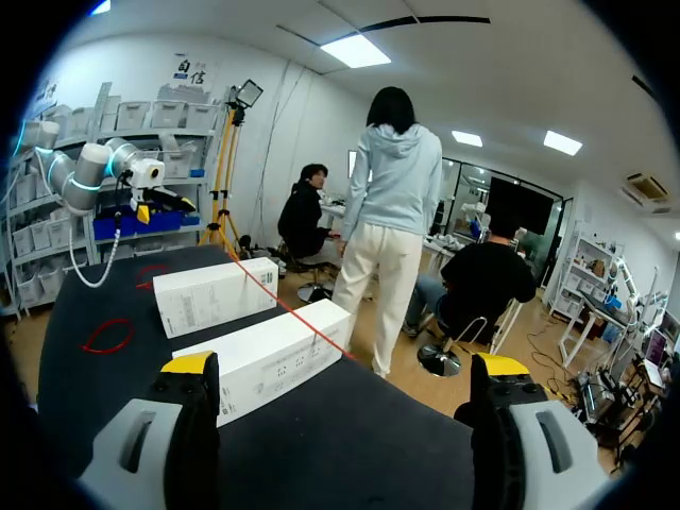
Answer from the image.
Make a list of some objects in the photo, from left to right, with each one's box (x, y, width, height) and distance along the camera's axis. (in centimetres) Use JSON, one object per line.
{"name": "blue storage bin", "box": [135, 211, 47, 23], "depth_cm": 131.3}
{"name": "white cardboard box", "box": [153, 258, 125, 80], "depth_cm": 33.7}
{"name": "white cardboard box", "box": [173, 300, 178, 127], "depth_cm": 23.6}
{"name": "white storage bin", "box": [186, 104, 31, 27], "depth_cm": 124.3}
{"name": "yellow tripod", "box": [199, 103, 45, 157], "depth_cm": 175.8}

